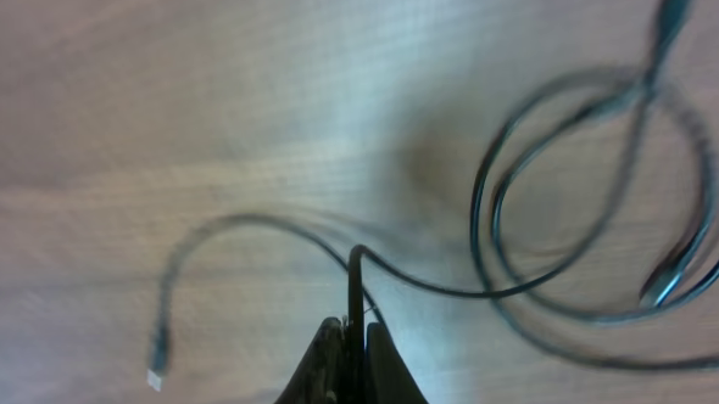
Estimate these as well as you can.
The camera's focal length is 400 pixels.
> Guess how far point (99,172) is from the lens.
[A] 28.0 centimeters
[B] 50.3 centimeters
A
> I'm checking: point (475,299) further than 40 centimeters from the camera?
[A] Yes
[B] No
B
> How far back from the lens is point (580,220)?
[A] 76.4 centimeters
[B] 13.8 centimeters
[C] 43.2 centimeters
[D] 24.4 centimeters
D
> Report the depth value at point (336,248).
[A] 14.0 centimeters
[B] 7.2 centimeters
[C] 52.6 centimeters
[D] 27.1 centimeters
D
